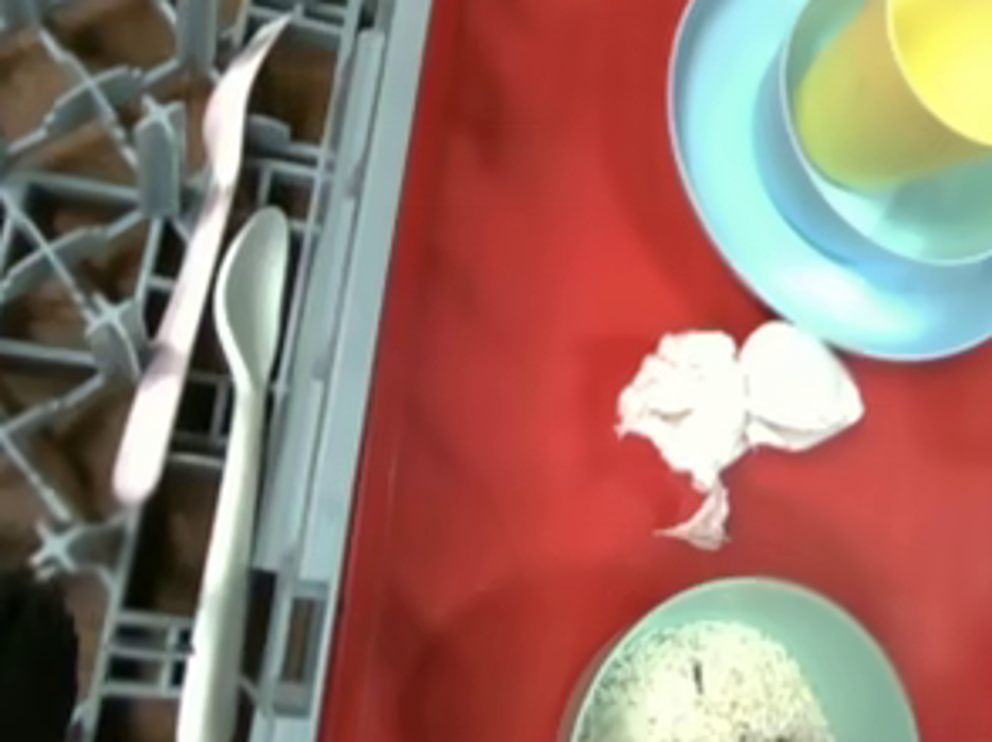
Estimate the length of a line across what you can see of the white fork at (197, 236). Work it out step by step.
Real size ≈ 14.9 cm
Endpoints: (123, 505), (251, 44)
Apparent size = sqrt((251 - 123)^2 + (505 - 44)^2) = 478 px
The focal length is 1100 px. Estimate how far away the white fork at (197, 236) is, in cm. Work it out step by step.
Distance = focal length * real size / apparent size = 1100 * 14.9 / 478 = 34.3 cm
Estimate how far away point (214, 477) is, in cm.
33.4
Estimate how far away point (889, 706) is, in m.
0.347
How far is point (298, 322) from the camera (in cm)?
34.5
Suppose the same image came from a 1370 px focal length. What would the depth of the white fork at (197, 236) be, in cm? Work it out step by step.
Distance = focal length * real size / apparent size = 1370 * 14.9 / 478 = 42.7 cm
